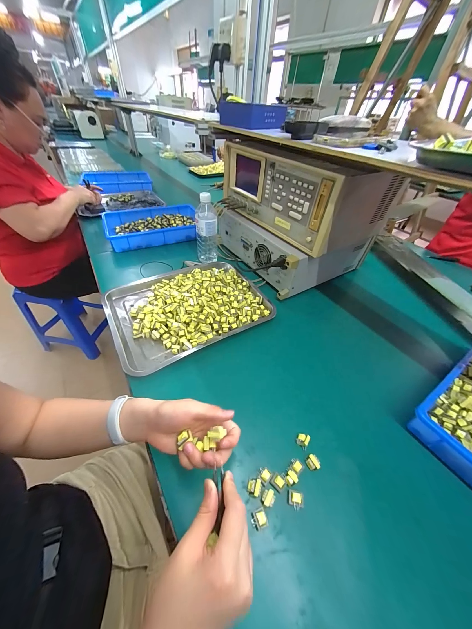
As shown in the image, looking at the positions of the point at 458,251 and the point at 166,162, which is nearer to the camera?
the point at 458,251

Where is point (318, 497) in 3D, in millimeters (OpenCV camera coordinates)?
(123, 272, 317)

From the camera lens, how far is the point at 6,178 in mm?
654

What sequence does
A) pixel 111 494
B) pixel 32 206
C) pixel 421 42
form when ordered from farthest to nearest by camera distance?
pixel 421 42 > pixel 32 206 > pixel 111 494

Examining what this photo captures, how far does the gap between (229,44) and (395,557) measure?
1.167 m

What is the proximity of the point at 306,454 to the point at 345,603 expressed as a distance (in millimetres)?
148

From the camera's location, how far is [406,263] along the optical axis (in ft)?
2.458

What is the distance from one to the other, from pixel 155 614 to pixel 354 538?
26.3cm

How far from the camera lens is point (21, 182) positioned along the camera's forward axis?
0.687 metres

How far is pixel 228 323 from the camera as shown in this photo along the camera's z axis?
51.0 centimetres

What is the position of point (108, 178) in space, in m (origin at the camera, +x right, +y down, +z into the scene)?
(-0.744, -0.792, 1.244)

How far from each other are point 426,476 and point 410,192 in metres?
2.509

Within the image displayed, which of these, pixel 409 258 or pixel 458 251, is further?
pixel 458 251

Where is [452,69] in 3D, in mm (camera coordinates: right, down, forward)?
(1101, -1244, 1081)

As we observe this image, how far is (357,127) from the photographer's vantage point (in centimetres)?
51.7

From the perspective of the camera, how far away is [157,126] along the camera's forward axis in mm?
2124

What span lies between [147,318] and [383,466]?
1.742 ft

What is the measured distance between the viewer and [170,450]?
29.0 cm

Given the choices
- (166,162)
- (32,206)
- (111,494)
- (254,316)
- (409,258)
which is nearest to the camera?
(111,494)

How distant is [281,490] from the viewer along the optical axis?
31.7 cm

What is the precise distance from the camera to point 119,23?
1562mm

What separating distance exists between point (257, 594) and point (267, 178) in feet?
2.466
